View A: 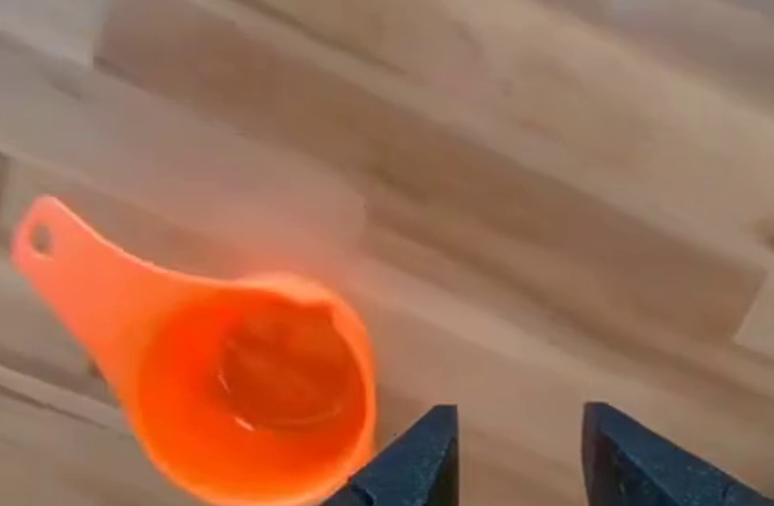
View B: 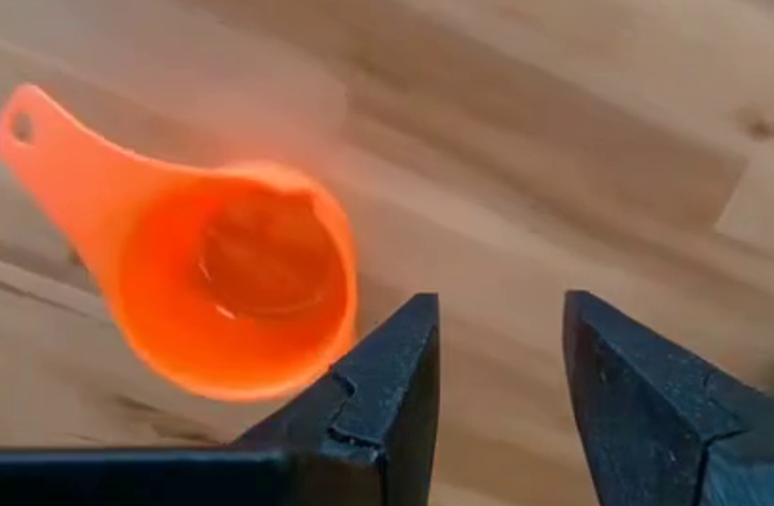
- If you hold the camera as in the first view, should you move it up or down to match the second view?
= down
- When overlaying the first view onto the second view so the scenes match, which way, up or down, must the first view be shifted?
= up
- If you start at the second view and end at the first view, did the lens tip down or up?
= up
